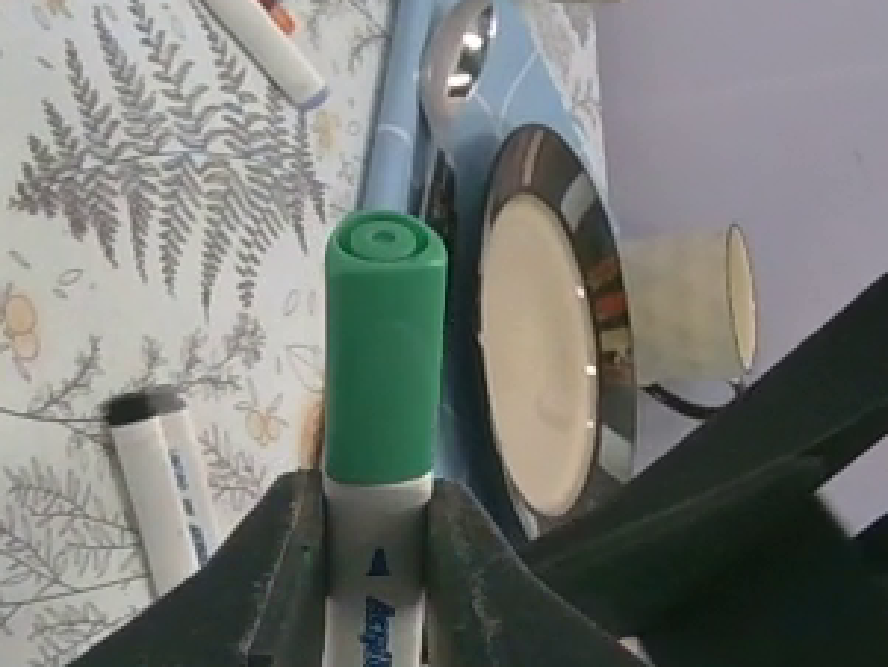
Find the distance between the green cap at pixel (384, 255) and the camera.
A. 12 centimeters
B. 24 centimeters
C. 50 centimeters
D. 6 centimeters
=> A. 12 centimeters
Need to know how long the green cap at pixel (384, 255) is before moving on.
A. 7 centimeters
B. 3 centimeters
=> B. 3 centimeters
